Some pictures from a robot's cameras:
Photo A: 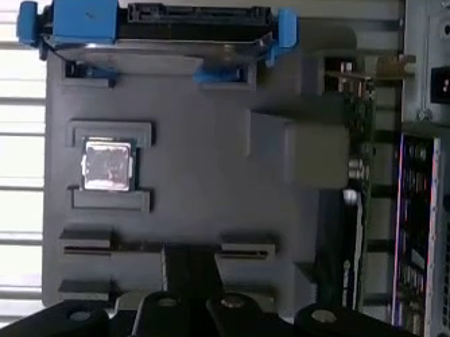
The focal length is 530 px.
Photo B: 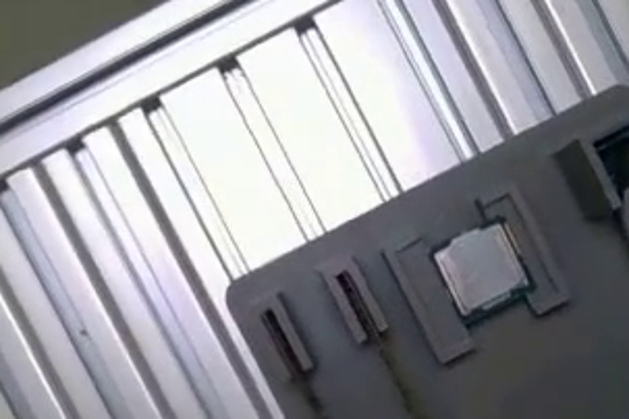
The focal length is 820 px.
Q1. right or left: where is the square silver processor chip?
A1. right

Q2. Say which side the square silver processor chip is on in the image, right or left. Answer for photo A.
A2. left

